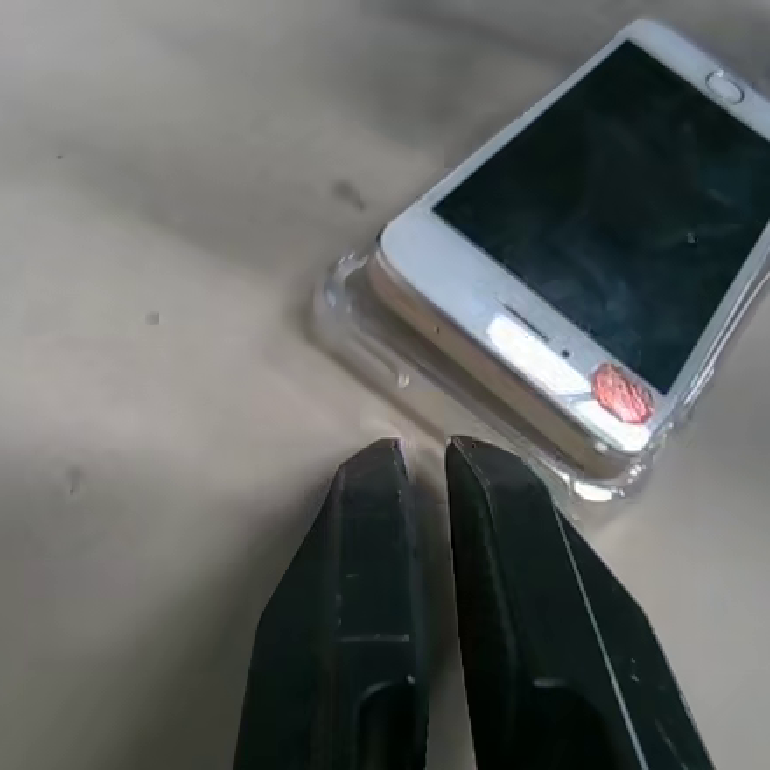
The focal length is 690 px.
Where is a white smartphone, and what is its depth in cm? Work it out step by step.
Pixel: (580, 263)
Edges: (498, 135), (731, 328)
Apparent size = √((731 - 498)² + (328 - 135)²) = 303 px
True size ≈ 5.6 cm
Distance = focal length × true size / apparent size = 690 × 5.6 / 303 = 12.8 cm
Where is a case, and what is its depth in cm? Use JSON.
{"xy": [357, 328], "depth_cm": 11.5}
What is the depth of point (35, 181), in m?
0.118
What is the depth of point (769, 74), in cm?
21.3
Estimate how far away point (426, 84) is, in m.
0.161
